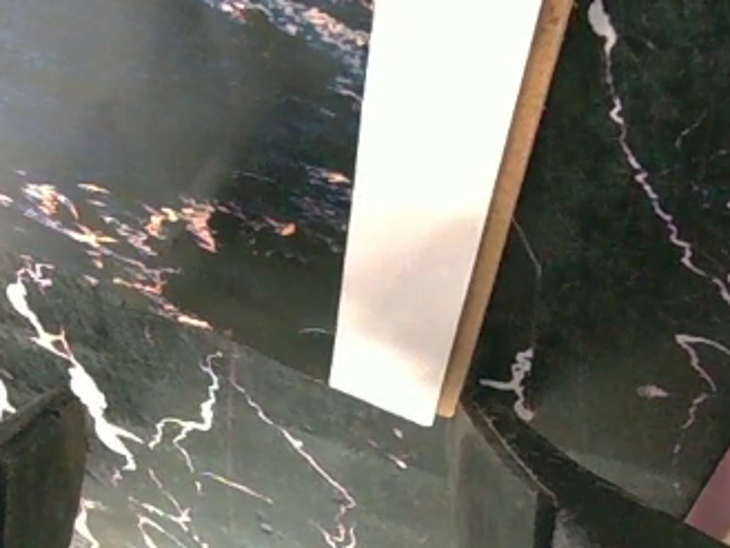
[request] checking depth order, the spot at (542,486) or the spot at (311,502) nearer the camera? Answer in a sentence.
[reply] When the spot at (542,486) and the spot at (311,502) are compared by distance to the camera, the closer is the spot at (542,486).
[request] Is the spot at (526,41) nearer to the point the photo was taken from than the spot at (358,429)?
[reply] Yes.
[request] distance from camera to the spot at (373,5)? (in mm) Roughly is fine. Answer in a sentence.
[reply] From the viewpoint of this photo, the spot at (373,5) is 102 millimetres away.
